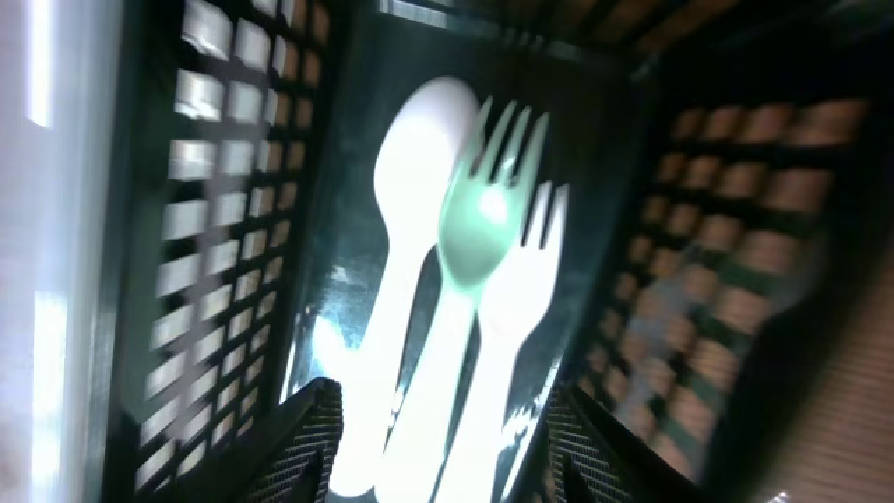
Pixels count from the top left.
Where does the white spoon near [407, 183] sit relative to the end effector, in its frame, along all three axes?
=> 1.0 centimetres left, 3.7 centimetres up, 4.5 centimetres forward
